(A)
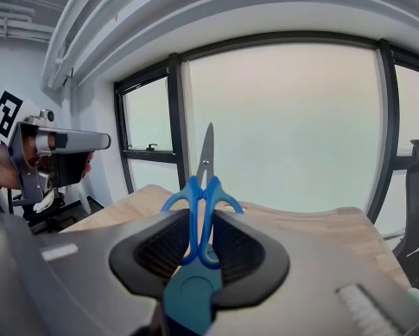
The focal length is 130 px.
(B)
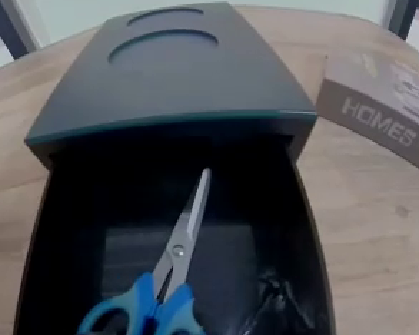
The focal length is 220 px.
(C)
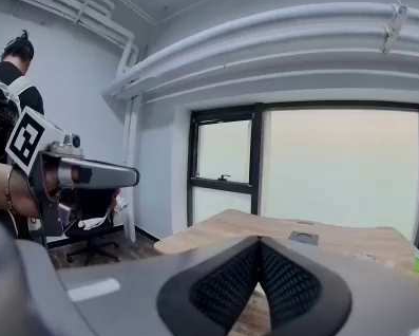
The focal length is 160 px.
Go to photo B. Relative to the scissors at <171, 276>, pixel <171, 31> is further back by 7.1 cm.
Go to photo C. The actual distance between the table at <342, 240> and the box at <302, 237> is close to 29.6 cm.
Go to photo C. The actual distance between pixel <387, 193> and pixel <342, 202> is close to 45.2 cm.
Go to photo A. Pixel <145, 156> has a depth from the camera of 131.2 cm.
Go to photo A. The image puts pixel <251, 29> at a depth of 54.7 cm.
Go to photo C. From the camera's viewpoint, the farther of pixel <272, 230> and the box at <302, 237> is pixel <272, 230>.
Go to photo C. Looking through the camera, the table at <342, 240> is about 67.6 cm away.
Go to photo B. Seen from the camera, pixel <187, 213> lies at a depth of 12.9 cm.
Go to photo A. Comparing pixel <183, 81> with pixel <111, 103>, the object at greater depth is pixel <111, 103>.
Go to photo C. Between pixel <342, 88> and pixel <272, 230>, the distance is 117.4 cm.
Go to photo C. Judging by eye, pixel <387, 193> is 83.5 cm from the camera.
